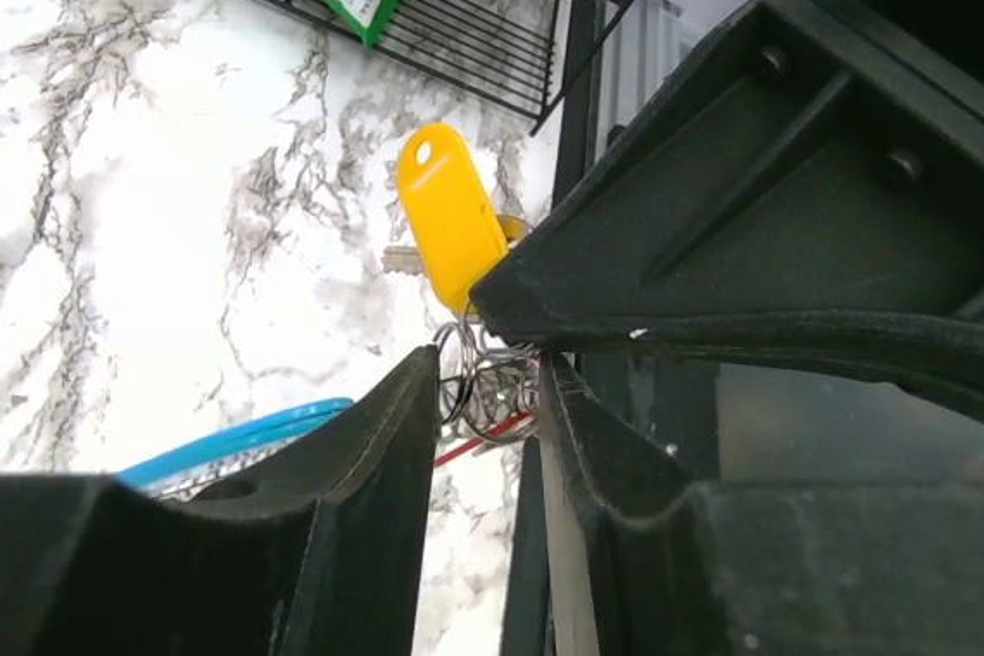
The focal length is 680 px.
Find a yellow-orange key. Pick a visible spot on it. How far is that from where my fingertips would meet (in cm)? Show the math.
Where the fingertips would meet: pixel (486, 364), depth ≈ 14.9 cm
Yellow-orange key: pixel (447, 206), depth ≈ 15.3 cm
Forward = object depth - fingertip depth = 15.3 - 14.9 = 0.4 cm
Right of the fingertips ≈ -0.9 cm
Down from the fingertips ≈ -3.5 cm
Straight-line distance = √(forward² + right² + down²) = √(0.4² + (-0.9)² + (-3.5)²) = 3.6 cm
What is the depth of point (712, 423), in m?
0.515
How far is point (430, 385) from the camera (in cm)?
12.8
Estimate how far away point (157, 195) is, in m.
0.403
